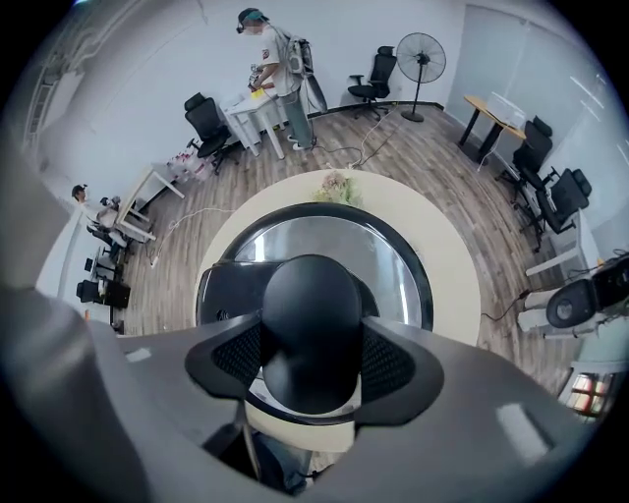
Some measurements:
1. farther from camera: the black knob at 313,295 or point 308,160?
point 308,160
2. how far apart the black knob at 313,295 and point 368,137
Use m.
about 2.46 m
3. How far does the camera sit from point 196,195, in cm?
about 211 cm
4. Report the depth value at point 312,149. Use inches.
about 73 in
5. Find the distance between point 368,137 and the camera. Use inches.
about 70 in
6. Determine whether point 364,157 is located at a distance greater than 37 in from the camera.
yes
